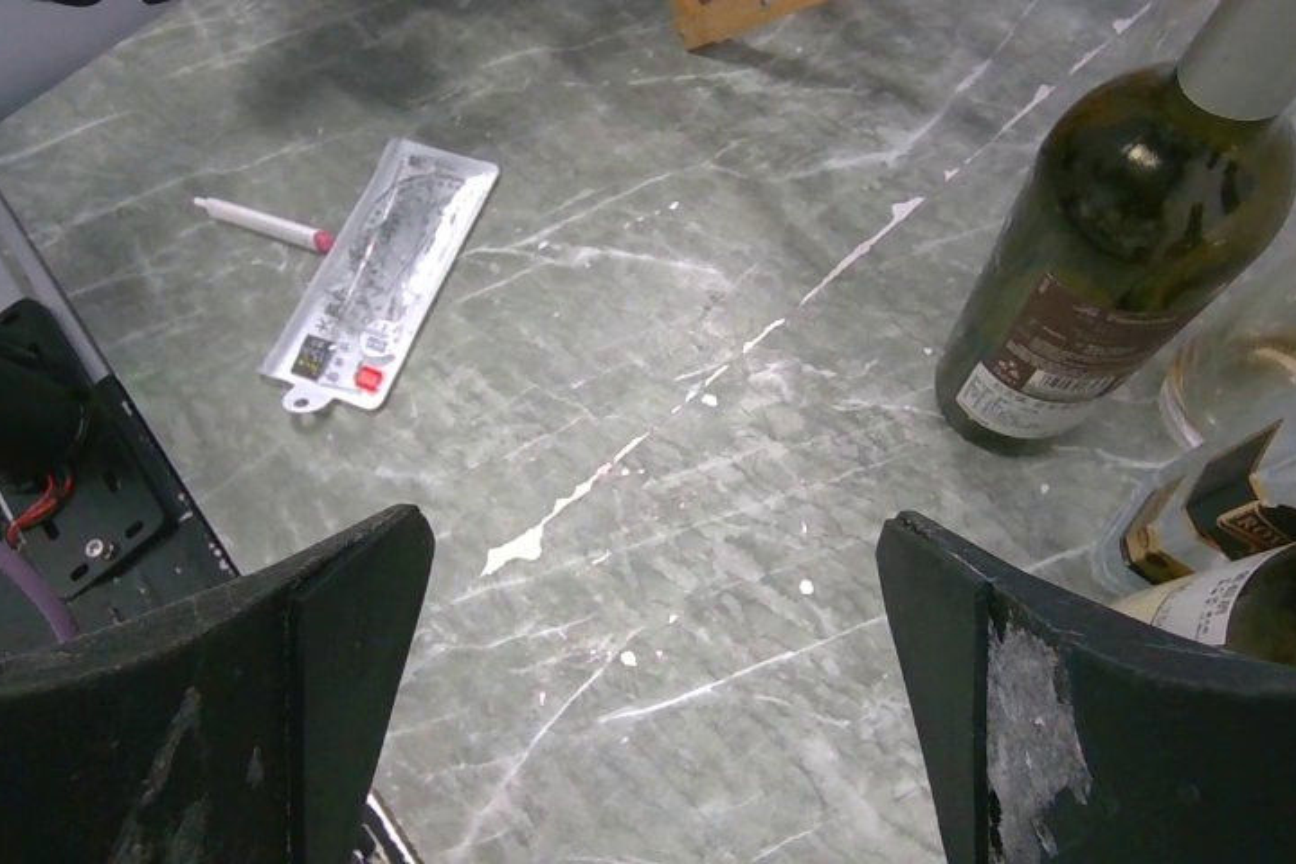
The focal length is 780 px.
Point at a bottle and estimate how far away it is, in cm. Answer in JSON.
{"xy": [1154, 202], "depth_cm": 22.5}
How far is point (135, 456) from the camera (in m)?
0.444
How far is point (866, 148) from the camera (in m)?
0.474
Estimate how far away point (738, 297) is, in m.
0.448
